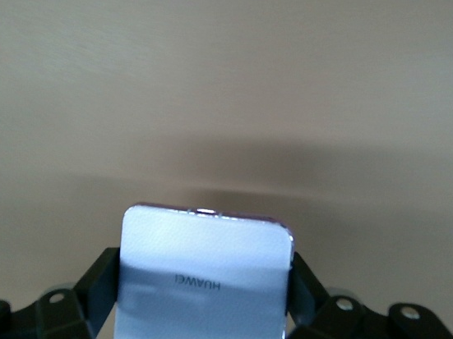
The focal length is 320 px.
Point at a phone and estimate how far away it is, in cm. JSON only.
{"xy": [204, 272], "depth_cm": 13.2}
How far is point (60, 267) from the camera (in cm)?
23.2
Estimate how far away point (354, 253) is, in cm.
24.4
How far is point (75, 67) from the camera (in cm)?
21.6
